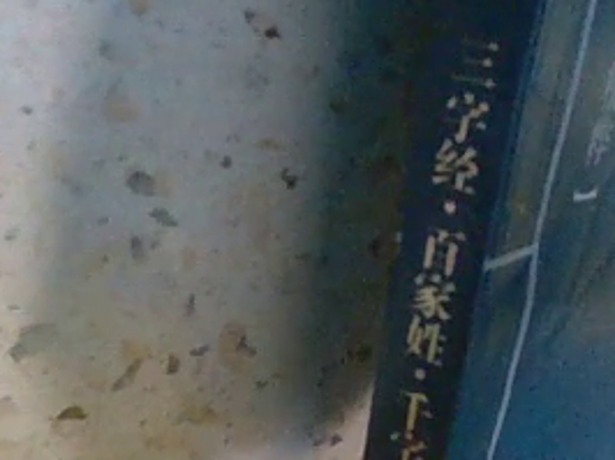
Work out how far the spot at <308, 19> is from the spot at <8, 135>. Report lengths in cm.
about 2.7 cm
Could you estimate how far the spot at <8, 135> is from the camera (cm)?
about 6.6 cm
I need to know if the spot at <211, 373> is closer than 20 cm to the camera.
yep
